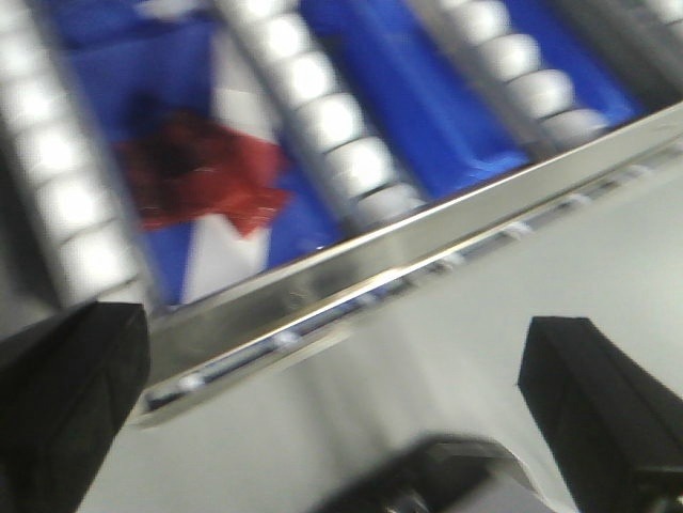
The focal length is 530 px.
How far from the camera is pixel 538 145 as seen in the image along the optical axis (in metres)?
0.35

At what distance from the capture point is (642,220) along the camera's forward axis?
111.7 cm

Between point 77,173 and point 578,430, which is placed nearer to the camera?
point 578,430

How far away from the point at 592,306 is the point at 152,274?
1.04 metres

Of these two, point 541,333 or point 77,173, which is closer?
point 541,333

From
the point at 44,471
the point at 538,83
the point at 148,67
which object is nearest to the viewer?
the point at 44,471

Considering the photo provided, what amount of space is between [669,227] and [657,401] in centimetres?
122.6

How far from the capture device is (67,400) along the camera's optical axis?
90 mm

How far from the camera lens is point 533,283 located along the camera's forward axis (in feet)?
3.66

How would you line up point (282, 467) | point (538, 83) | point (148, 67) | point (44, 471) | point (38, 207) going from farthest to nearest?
point (282, 467)
point (148, 67)
point (538, 83)
point (38, 207)
point (44, 471)

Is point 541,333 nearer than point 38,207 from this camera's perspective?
Yes

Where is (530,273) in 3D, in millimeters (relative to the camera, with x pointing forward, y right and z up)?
(1110, 425, -84)

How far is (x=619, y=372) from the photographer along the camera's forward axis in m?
0.10

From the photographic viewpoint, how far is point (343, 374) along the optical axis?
1.12m

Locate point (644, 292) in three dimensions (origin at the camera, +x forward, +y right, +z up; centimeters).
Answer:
(108.0, 64.3, -12.1)

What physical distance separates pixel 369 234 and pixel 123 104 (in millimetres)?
662

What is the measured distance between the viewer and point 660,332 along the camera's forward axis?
1.08 meters

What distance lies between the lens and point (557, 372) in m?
0.11

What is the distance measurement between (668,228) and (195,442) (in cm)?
107.0

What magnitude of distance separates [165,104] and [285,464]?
2.166ft

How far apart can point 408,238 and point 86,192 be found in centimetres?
17.0

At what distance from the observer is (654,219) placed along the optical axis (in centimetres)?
112.1

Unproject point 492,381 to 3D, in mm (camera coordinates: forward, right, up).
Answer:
(1094, 338, -307)
